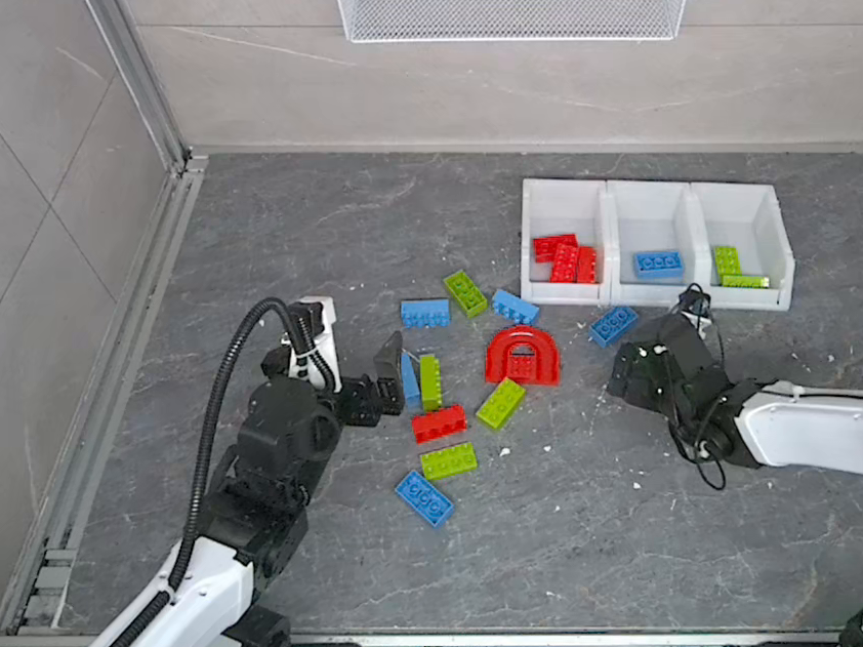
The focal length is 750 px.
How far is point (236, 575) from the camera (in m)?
0.566
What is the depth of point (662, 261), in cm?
106.0
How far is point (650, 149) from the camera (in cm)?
124.3
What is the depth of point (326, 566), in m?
0.827
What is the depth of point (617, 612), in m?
0.800
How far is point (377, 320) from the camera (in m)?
1.025
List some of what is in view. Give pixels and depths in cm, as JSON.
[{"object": "green lego near bin", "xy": [726, 260], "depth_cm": 107.9}, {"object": "blue lego", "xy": [433, 506], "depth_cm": 84.9}, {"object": "blue lego", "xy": [505, 305], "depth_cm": 101.0}, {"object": "green lego", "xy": [445, 462], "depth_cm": 89.1}, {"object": "red arch lego piece", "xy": [528, 355], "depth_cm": 98.0}, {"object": "red lego", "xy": [427, 427], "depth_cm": 91.1}]
